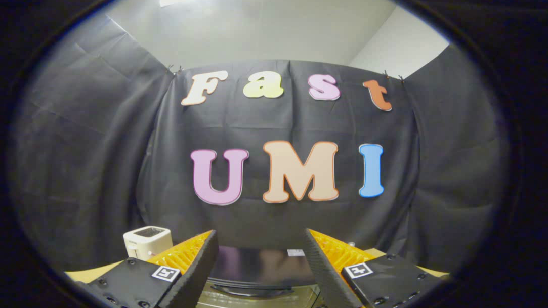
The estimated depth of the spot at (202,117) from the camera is 85.0 centimetres.
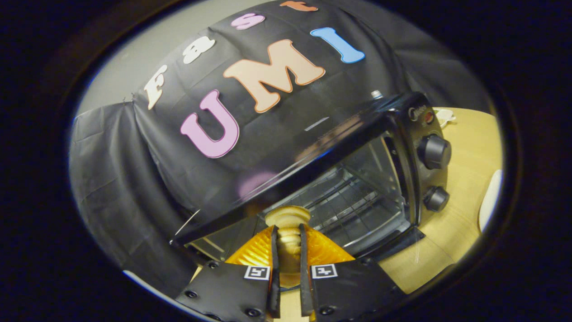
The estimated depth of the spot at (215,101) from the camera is 56.2 centimetres.
